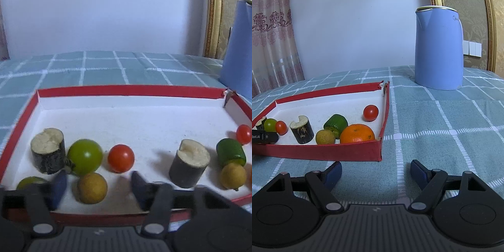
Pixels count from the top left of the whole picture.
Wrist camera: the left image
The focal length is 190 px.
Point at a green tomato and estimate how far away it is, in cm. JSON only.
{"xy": [85, 156], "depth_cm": 16.6}
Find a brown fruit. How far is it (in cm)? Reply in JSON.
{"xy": [92, 188], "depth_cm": 14.5}
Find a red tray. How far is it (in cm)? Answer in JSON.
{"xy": [129, 91], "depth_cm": 27.0}
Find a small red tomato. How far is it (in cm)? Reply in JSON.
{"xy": [244, 134], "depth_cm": 19.9}
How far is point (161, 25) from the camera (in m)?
0.851
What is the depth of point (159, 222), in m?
0.063
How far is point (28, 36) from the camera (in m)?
1.042
